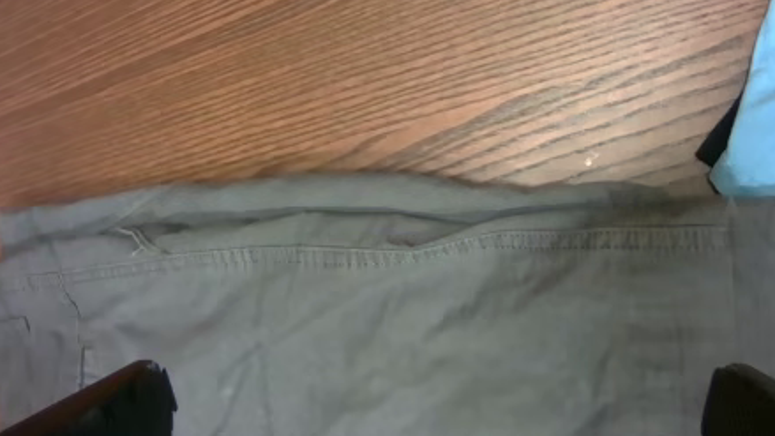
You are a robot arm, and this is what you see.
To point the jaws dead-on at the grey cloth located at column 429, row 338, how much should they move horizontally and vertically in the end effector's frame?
0.006 metres left and 0.143 metres down
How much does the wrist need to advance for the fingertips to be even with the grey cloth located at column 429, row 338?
0.187 metres
